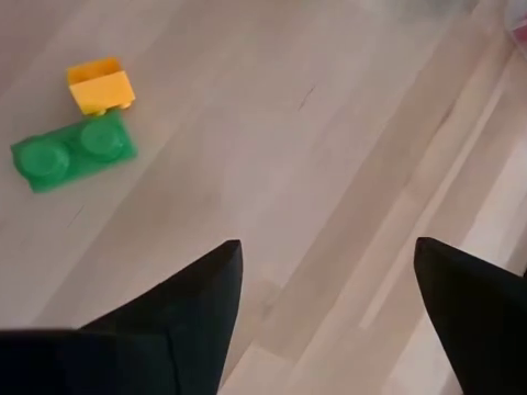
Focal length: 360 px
Input: Considering only the image's vertical axis, to reach the green brick at pixel 71,154, which way does the orange cube at pixel 100,85 need to move?
Output: down
Input: Does the hand show up to the left of the orange cube at pixel 100,85 in the frame? (yes/no)
Output: no
Input: right or left: to end up in the horizontal centre of the frame, which way does the green brick at pixel 71,154 move?
Output: right
Input: Moving 55 mm along the pointing direction, do the gripper's fingertips overshoot the orange cube at pixel 100,85? (yes/no)
Output: no
Input: Does moving the gripper forward 80 mm result in the fingertips passing the green brick at pixel 71,154? (yes/no)
Output: no
